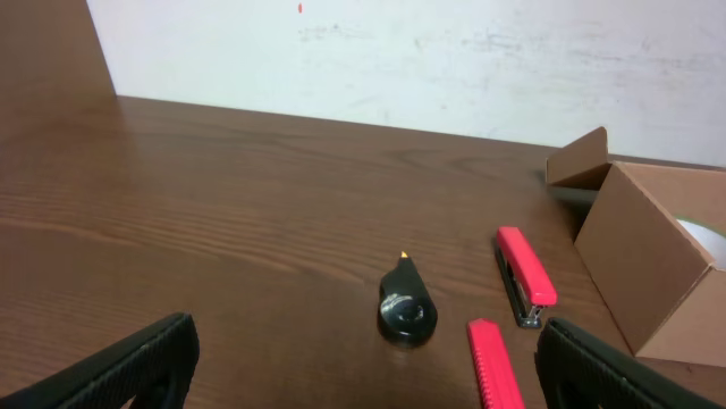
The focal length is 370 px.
How far does the TCP still need to travel forward to reach the level of the black bottle near [406, 308] (cm)? Roughly is fine. Answer in JSON.

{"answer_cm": 15}

Relative to my fingertips, how far to the side is the black bottle near [406, 308] (cm)? Roughly is fine. Answer in JSON. Count right as positive.

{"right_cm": 3}

